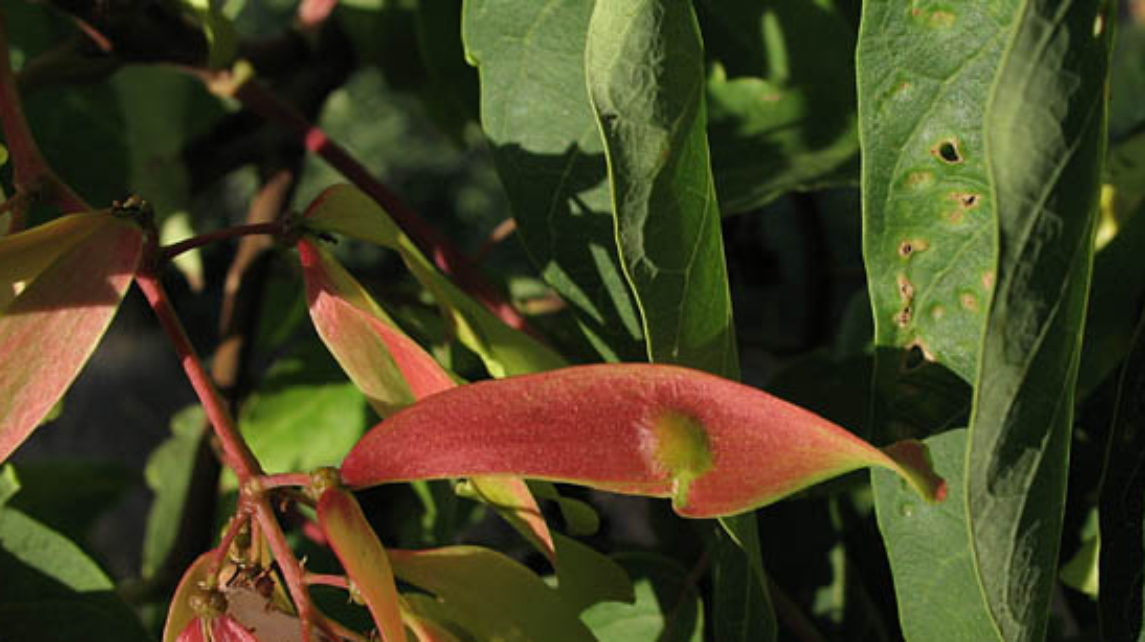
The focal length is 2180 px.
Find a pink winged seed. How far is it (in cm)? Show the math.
Pixel: (626, 440)
Endpoints: (375, 427), (928, 456)
Size in the image = sqrt((928 - 375)^2 + (456 - 427)^2) = 554 px
Real size ≈ 4.0 cm
Depth = focal length * real size / size in the image = 2180 * 4.0 / 554 = 15.7 cm
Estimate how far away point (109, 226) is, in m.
0.166
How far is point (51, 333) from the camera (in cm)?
16.1
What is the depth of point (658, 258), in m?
0.170
